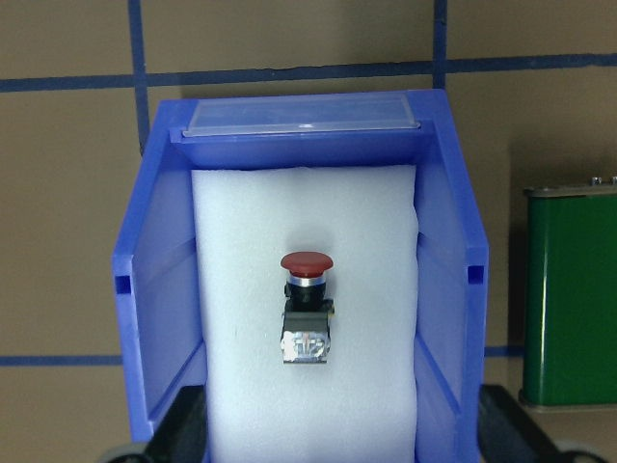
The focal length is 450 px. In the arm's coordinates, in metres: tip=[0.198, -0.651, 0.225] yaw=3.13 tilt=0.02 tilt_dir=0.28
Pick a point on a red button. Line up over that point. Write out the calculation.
Red button: at (305, 264)
Where the gripper would land: (334, 277)
Offset right in the image ≈ -0.021 m
Offset up in the image ≈ 0.017 m
Image right, in the arm's axes = (cos(yaw), sin(yaw)) = (cos(3.13), sin(3.13)) = (-1.000, 0.012)
Image up, in the arm's axes = (-sin(yaw), cos(yaw)) = (-0.012, -1.000)
Move = offset right × image right + offset up × image up = -0.021 × (-1.000, 0.012) + 0.017 × (-0.012, -1.000) = (0.021, -0.017) m
Goal = tip + move = (0.198, -0.651) + (0.021, -0.017) = (0.219, -0.668) m
Length of the move = √(0.021² + (-0.017)²) = 0.027 m
Lined up already (within 0.02 m)? 0.027 ≥ 0.02, so no
